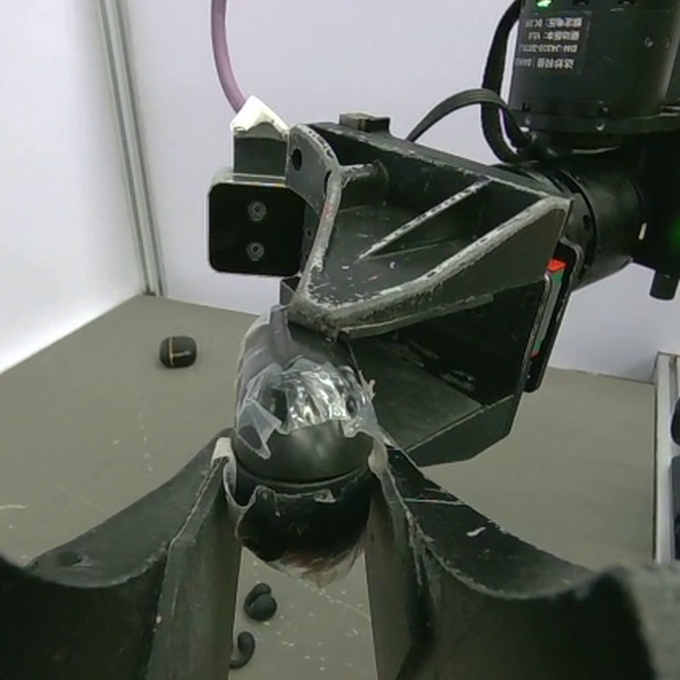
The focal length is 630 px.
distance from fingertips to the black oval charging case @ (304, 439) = 41 mm
